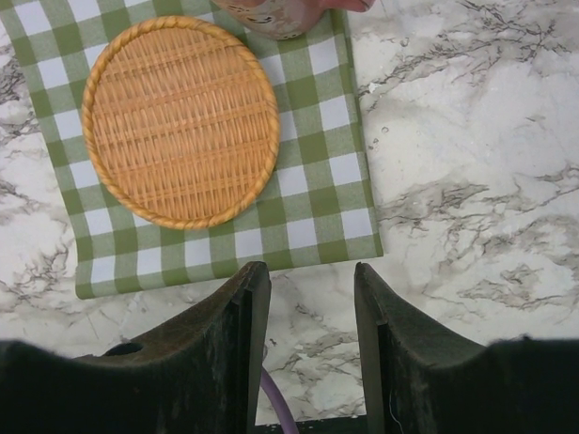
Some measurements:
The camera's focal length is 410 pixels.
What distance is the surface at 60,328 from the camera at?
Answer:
Roughly 45.9 centimetres.
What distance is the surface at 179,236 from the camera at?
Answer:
Roughly 39.8 centimetres.
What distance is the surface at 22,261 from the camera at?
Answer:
Roughly 45.0 centimetres.
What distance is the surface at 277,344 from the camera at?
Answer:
Roughly 40.9 centimetres.
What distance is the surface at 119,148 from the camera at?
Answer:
Roughly 38.1 centimetres.
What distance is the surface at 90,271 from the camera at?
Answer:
Roughly 41.5 centimetres.
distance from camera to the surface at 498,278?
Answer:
The depth is 35.0 centimetres.
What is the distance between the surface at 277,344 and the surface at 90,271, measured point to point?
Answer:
Around 19.7 centimetres, point to point.
